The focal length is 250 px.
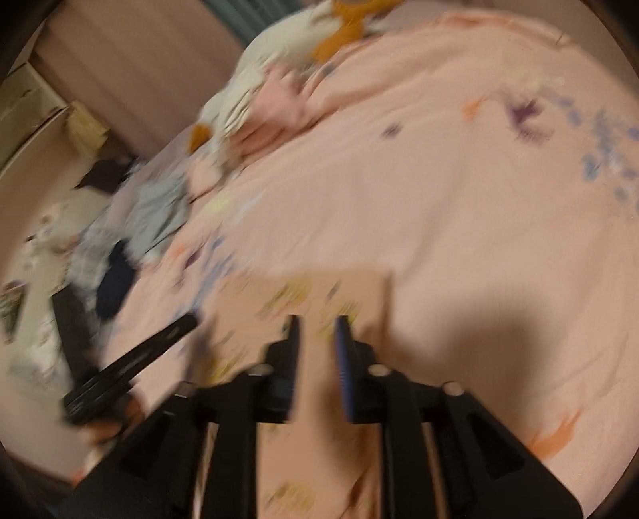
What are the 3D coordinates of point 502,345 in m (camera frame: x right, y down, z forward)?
(0.121, 0.056, 0.124)

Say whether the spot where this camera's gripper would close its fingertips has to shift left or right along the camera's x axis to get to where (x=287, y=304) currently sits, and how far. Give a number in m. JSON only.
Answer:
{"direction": "left", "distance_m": 0.033}

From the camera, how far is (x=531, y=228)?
0.469 ft

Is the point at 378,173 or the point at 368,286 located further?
the point at 378,173

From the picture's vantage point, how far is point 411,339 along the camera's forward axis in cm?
16.4

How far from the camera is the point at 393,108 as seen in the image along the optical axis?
313 millimetres

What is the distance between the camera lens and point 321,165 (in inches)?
13.18

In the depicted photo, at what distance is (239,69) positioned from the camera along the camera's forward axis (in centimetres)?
66.6

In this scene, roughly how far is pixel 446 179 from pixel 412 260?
0.312 feet

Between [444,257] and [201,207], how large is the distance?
0.558m

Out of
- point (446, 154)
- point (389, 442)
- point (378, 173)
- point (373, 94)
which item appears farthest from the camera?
point (373, 94)

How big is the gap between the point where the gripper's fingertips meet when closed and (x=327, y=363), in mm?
66

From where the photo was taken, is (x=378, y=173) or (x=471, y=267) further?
(x=378, y=173)

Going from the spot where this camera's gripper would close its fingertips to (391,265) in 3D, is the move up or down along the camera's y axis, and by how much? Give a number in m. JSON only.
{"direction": "up", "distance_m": 0.033}

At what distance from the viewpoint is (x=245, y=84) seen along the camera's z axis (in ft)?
1.227

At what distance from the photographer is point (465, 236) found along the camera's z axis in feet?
0.580

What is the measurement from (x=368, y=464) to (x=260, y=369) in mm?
123

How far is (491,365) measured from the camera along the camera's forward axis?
0.402 feet

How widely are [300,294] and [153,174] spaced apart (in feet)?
3.541

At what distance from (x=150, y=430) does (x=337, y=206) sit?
26.7 cm

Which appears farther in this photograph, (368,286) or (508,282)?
(368,286)

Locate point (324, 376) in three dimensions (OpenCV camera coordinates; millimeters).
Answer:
(3, 88, 175)

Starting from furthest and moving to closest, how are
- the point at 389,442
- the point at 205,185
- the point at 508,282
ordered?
the point at 205,185
the point at 508,282
the point at 389,442

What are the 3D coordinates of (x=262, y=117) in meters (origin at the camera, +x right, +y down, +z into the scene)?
(-0.103, -0.249, 0.366)

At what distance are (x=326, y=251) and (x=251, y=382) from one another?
0.189 meters

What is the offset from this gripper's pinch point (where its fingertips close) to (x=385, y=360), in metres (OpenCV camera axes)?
(0.046, 0.037, 0.038)

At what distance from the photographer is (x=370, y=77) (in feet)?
1.142
